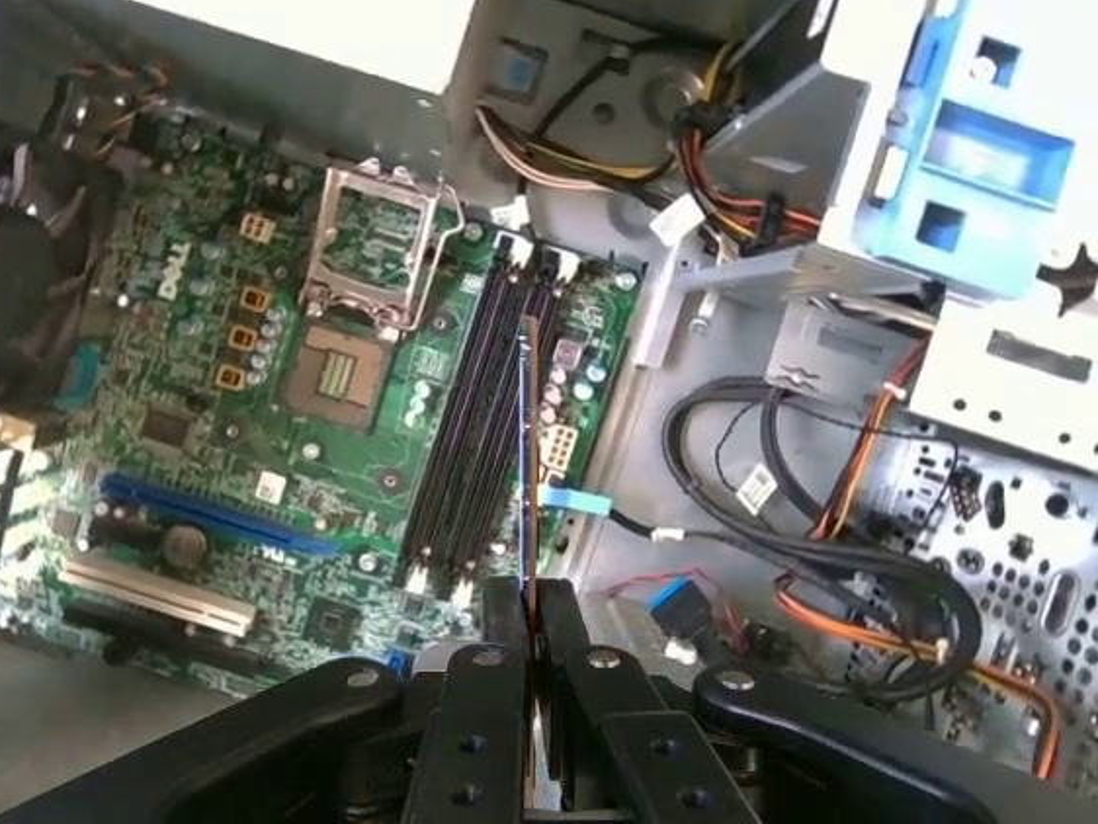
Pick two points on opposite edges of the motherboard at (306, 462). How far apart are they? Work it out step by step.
Physical span ~ 24.7 cm
Opposite edges: (224, 691), (408, 182)
Span in the image = sqrt((408 - 224)**2 + (691 - 182)**2) = 541 px
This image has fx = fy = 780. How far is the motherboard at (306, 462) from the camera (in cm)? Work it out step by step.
Depth = focal length * physical span / span in the image = 780 * 24.7 / 541 = 35.6 cm
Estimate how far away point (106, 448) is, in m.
0.350
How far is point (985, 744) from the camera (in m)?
0.271
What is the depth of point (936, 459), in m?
0.349
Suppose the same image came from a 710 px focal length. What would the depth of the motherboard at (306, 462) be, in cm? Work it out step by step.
Depth = focal length * physical span / span in the image = 710 * 24.7 / 541 = 32.4 cm
